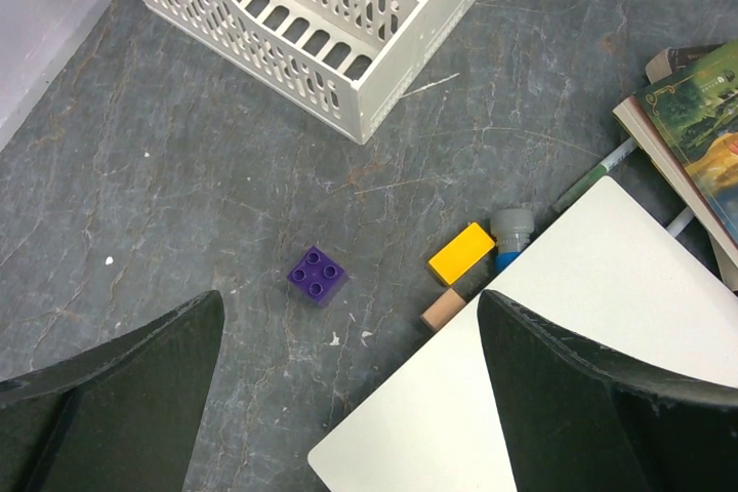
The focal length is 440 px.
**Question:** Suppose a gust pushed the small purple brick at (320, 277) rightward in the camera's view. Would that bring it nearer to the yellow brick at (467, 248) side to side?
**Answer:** Yes.

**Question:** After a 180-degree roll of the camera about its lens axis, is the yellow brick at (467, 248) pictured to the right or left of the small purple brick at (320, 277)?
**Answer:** Left.

